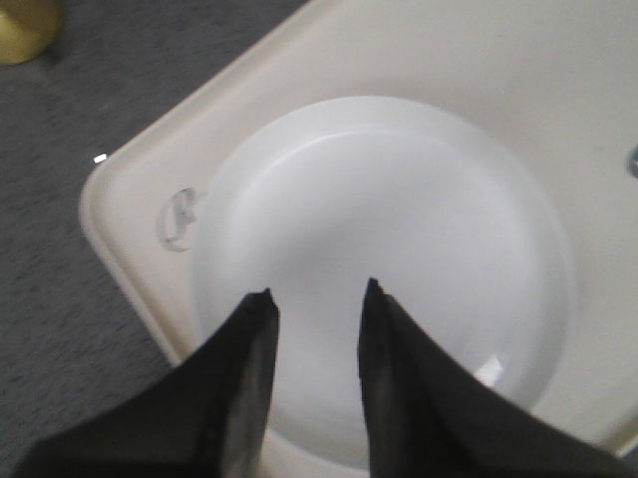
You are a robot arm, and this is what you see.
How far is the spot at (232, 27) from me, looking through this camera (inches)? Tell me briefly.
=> From where the picture was taken, the spot at (232, 27) is about 12.0 inches away.
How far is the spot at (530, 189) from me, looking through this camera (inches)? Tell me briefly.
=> From where the picture was taken, the spot at (530, 189) is about 9.9 inches away.
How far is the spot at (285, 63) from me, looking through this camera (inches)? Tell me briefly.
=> From where the picture was taken, the spot at (285, 63) is about 11.3 inches away.
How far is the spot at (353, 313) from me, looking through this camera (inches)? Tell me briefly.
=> From where the picture was taken, the spot at (353, 313) is about 9.8 inches away.
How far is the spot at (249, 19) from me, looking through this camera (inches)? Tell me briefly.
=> From where the picture was taken, the spot at (249, 19) is about 12.0 inches away.
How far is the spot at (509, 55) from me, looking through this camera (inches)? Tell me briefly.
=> From where the picture was taken, the spot at (509, 55) is about 10.8 inches away.
